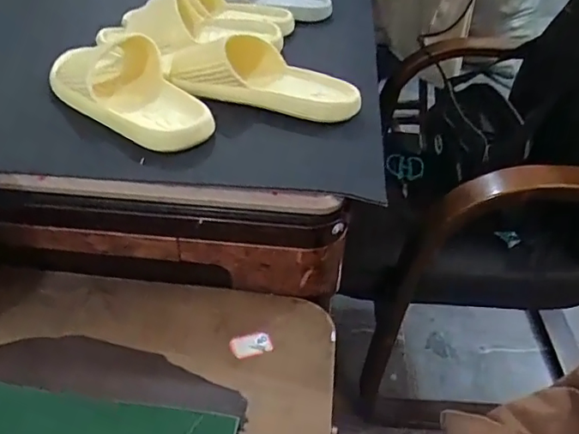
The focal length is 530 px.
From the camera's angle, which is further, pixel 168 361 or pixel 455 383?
pixel 455 383

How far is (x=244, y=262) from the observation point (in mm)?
531

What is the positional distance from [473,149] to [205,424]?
0.895m

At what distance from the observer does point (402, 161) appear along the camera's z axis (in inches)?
48.40

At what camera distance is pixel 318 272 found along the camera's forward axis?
534 mm

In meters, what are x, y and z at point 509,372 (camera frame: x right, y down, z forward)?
(0.561, 0.398, 1.357)

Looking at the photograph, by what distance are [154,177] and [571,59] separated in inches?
36.16

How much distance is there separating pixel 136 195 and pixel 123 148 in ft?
0.234

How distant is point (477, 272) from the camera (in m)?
0.980

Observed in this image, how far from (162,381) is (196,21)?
525 mm

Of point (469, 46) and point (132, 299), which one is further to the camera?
point (469, 46)

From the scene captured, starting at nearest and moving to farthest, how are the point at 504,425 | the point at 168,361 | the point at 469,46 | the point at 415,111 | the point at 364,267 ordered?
the point at 504,425 → the point at 168,361 → the point at 364,267 → the point at 469,46 → the point at 415,111

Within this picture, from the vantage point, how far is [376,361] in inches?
44.86

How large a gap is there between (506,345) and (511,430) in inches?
45.93

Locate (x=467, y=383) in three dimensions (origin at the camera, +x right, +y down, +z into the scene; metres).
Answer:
(0.446, 0.419, 1.333)

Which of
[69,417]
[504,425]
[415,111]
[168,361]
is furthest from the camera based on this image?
[415,111]

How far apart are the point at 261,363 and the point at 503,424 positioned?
20.9 centimetres

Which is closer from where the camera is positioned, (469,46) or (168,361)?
(168,361)

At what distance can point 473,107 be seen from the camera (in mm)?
1092

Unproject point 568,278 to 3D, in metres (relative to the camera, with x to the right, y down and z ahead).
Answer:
(0.513, 0.113, 0.978)

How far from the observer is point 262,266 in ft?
1.747

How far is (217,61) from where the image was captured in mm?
601

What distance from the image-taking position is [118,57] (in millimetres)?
651
